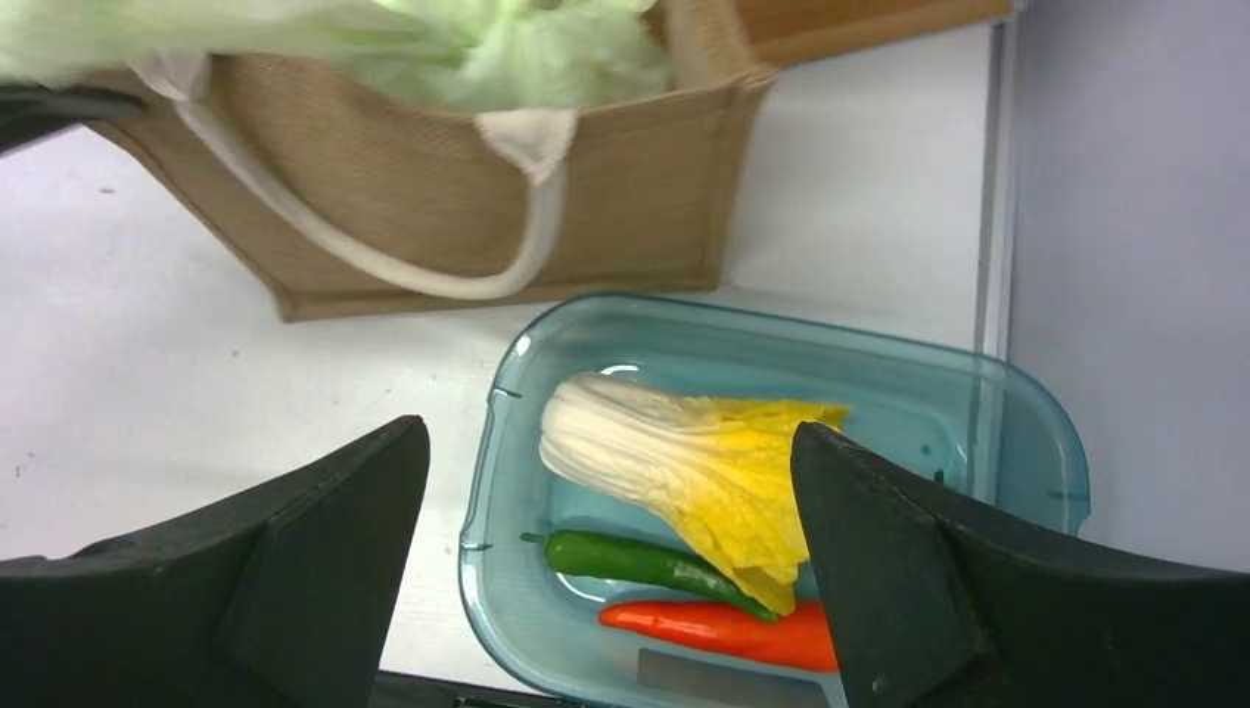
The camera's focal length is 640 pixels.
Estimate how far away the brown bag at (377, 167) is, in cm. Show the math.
True size ≈ 31.5 cm
Edges: (165, 184), (746, 140)
Size in the image = sqrt((746 - 165)^2 + (184 - 140)^2) = 583 px
Depth = focal length * true size / size in the image = 640 * 31.5 / 583 = 34.6 cm
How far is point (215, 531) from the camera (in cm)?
7.9
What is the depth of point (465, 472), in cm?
48.9
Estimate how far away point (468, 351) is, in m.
0.500
